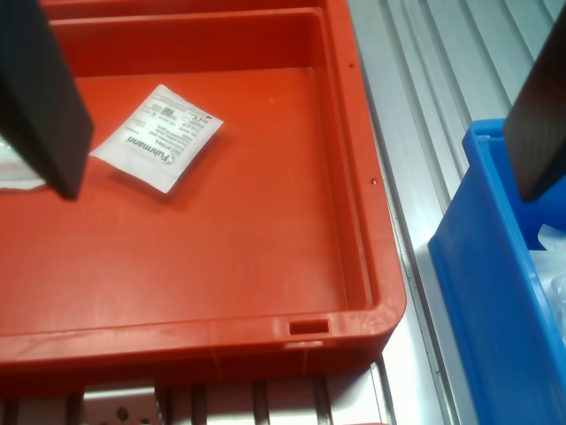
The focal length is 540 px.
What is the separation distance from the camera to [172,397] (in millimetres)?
356

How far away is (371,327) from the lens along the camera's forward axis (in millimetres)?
298

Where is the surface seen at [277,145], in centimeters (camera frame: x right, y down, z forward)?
(-0.5, -5.2, 45.4)

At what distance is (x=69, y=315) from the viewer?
0.38 meters

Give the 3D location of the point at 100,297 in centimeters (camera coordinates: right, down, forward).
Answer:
(-12.9, 6.4, 38.4)

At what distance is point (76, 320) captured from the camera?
375mm

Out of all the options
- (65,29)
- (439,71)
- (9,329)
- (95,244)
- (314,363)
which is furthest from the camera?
(439,71)

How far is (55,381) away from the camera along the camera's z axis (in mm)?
322

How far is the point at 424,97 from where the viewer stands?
1.598 ft

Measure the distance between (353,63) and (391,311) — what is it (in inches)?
7.48

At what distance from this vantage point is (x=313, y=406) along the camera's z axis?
35.2 centimetres

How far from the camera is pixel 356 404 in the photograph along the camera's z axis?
13.91 inches

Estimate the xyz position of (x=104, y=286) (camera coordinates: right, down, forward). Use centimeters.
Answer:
(-12.8, 5.7, 38.8)

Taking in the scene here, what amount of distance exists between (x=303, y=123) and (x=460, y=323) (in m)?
0.21

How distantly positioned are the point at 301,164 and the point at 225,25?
0.13 m

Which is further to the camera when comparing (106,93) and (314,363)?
(106,93)

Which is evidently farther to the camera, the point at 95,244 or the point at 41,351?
the point at 95,244

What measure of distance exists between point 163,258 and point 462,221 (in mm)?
212

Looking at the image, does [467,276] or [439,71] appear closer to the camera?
[467,276]

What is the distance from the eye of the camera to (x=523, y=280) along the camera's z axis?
262mm

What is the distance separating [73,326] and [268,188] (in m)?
0.17

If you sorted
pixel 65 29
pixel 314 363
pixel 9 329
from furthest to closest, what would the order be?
pixel 65 29 → pixel 9 329 → pixel 314 363

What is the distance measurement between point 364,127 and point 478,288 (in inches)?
5.01
